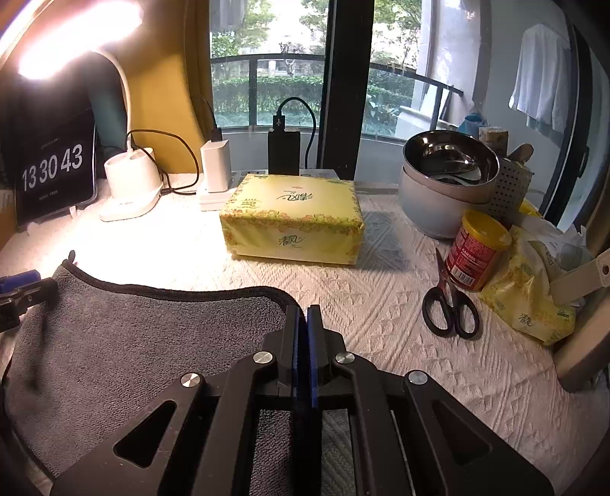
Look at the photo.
- red can position in the image: x=476, y=255
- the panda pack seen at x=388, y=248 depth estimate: Not found
- towel in frame: Yes
- yellow tissue pack position in the image: x=291, y=217
